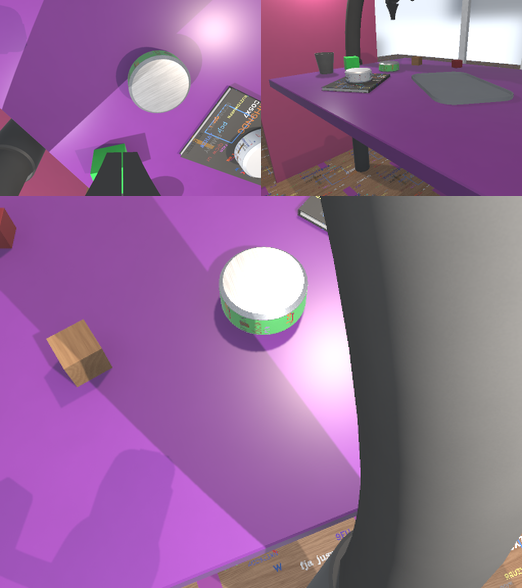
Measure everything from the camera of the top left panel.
1. Must the jaws be moved left so they line up with the can near (x=158, y=81)?
nope
2. Am I to the right of the book, meaning I should slide left?
nope
3. Would the gripper still be short of the can near (x=158, y=81) after advancing 20 cm in the direction it points?
nope
